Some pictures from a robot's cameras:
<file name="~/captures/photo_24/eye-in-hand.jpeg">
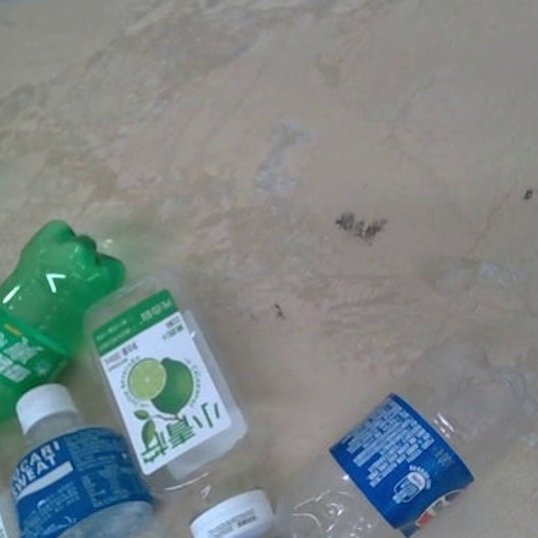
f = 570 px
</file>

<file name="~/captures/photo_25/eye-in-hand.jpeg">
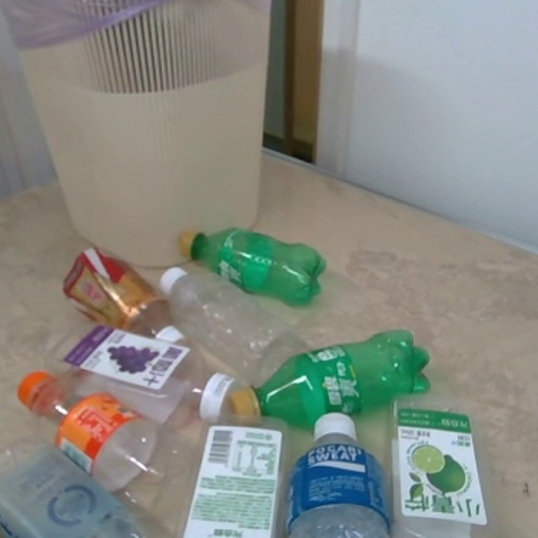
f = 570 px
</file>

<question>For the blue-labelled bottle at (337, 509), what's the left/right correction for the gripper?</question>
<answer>right by 3.5 centimetres</answer>
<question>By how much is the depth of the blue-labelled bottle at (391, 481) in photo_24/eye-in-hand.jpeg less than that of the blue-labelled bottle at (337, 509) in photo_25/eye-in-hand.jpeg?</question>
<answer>9.3 centimetres</answer>
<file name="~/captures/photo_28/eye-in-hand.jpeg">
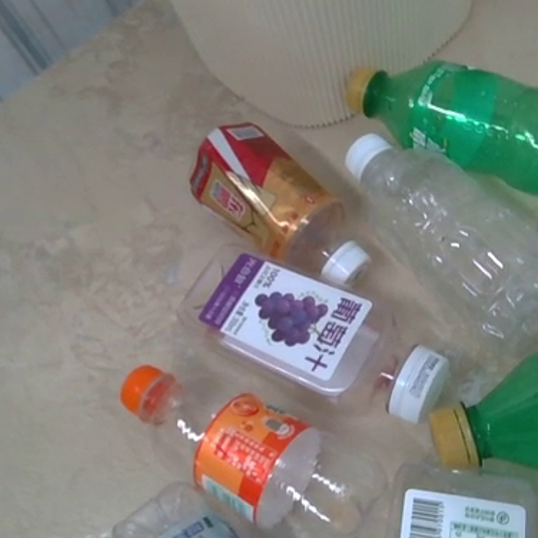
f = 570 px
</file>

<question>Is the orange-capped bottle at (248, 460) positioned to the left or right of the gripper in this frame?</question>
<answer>left</answer>
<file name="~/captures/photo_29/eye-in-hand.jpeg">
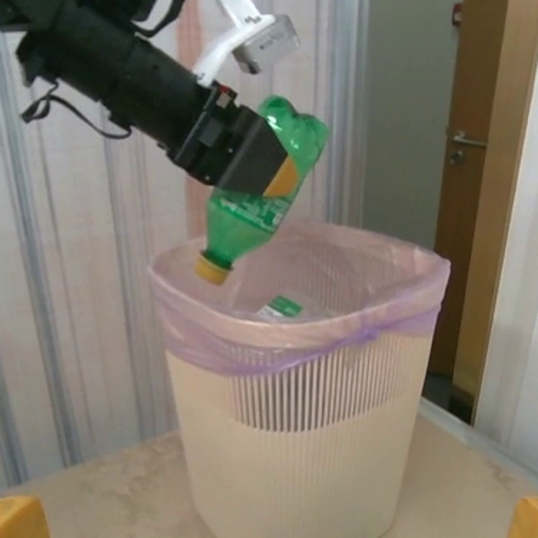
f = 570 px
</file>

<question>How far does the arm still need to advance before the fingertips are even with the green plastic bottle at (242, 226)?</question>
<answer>36.8 centimetres</answer>
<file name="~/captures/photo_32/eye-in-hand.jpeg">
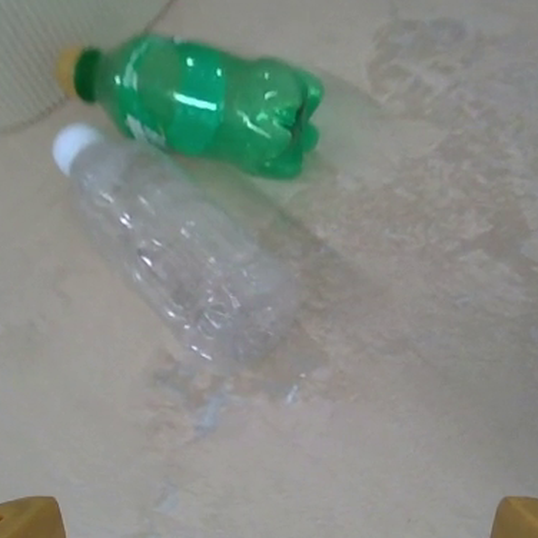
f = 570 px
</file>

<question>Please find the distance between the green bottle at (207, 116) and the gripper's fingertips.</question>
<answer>25.3 centimetres</answer>
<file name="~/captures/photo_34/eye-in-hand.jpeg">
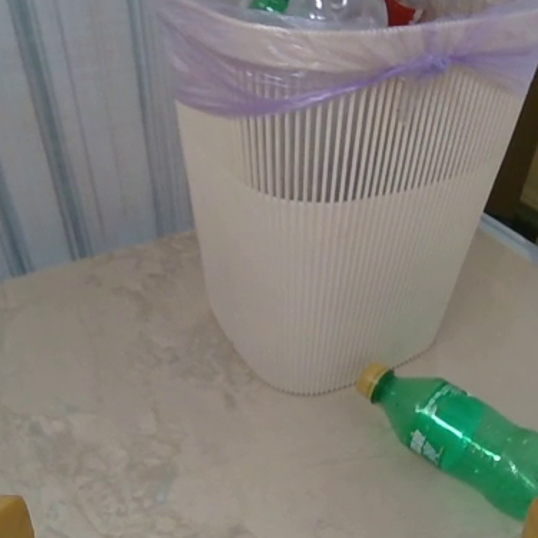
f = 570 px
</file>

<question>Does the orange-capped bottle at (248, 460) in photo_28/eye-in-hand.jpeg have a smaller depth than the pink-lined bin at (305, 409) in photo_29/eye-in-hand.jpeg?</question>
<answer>yes</answer>
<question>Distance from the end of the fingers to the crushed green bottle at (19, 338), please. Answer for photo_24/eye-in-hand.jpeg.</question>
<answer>27.0 centimetres</answer>
